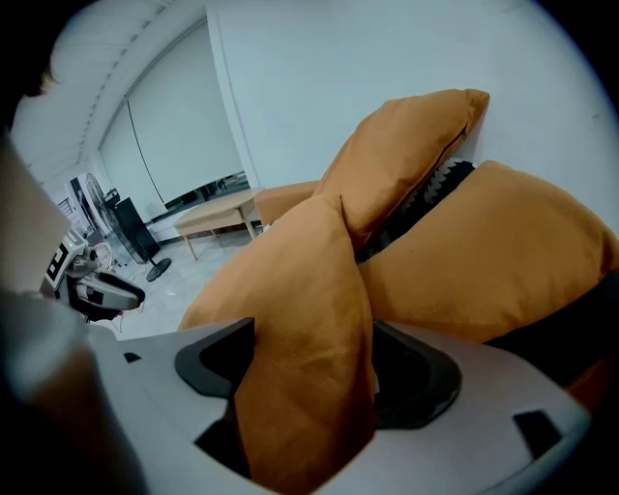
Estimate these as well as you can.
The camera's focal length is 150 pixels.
Out of the point at column 396, row 186 and the point at column 250, row 175, which one is the farther away?
Answer: The point at column 250, row 175
Compute the depth of the point at column 439, row 264 in camera coordinates. Answer in cm.
Answer: About 9.6 cm
What depth would a depth sensor at the camera report for the point at column 266, row 180? Answer in cm.
Answer: About 122.9 cm
distance from camera to the point at column 245, row 221? Answer in cm.
Answer: About 100.0 cm
Along the viewing direction, how far away is the point at column 413, row 277? Answer in cm.
Answer: About 11.1 cm
How distant is the point at column 266, row 180 from the point at column 413, row 277? Answer in cm.
Answer: About 137.5 cm
Camera distance of the point at column 427, row 317? Answer in cm.
Answer: About 8.4 cm
Calculate the distance from the point at column 427, row 317 to the point at column 245, row 221. Answer in cm.
Answer: About 109.8 cm
